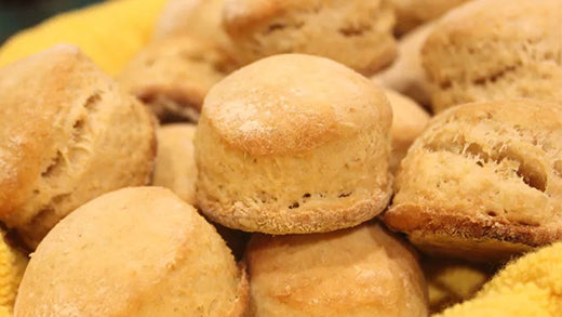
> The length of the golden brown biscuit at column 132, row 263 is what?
About 2.4 inches.
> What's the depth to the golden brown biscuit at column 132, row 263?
About 10.2 inches.
